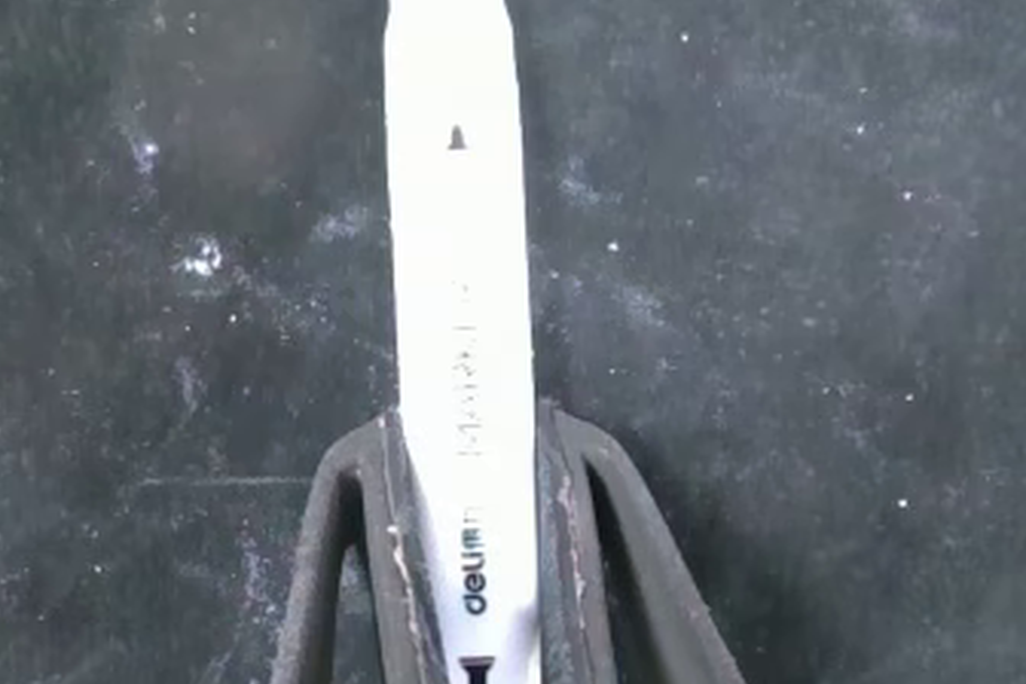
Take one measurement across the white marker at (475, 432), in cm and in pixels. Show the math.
Actual size ~ 1.4 cm
Opposite edges: (405, 436), (533, 430)
Size in the image = sqrt((533 - 405)**2 + (436 - 430)**2) = 128 px
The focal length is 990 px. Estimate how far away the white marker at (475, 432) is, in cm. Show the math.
Distance = focal length * actual size / size in the image = 990 * 1.4 / 128 = 10.8 cm
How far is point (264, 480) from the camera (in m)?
0.124
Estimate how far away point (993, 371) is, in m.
0.128
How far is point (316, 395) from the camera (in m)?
0.125
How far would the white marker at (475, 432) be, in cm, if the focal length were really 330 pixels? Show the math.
Distance = focal length * actual size / size in the image = 330 * 1.4 / 128 = 3.6 cm
